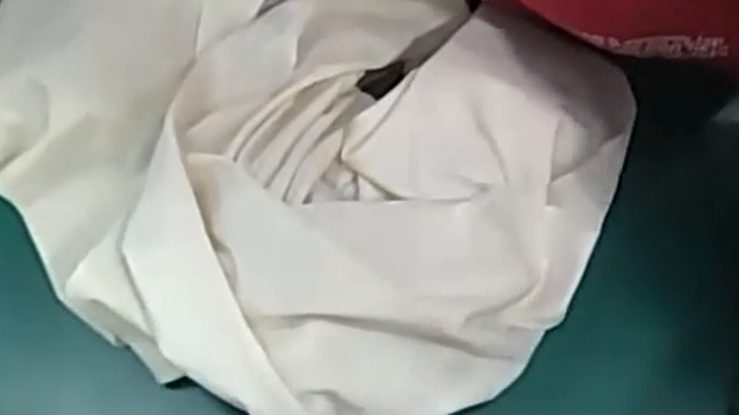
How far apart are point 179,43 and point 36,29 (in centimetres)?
4.8

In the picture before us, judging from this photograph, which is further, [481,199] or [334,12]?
[334,12]

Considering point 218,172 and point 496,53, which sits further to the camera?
point 496,53

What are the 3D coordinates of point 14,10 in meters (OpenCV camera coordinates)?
(-0.124, -0.069, 0.342)

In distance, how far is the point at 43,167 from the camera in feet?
1.12

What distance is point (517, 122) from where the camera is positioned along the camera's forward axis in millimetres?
326

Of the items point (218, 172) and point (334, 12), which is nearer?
point (218, 172)

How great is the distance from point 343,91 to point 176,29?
62 mm

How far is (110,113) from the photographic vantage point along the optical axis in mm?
329

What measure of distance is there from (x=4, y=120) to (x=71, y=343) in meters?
0.10

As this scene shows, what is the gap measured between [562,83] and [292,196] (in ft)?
0.37

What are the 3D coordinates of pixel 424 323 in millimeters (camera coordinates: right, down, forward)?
(16, 35, 292)

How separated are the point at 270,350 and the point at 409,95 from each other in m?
0.10

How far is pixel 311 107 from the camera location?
32.2cm

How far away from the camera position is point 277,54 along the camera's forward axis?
326 mm

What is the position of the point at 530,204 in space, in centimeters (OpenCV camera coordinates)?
(5.3, -0.1, 32.1)

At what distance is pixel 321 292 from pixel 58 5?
138 millimetres

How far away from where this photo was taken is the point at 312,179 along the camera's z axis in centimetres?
30.9

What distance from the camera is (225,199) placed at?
0.983 ft

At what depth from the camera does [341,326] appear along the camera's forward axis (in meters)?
0.29

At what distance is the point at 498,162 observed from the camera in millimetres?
318
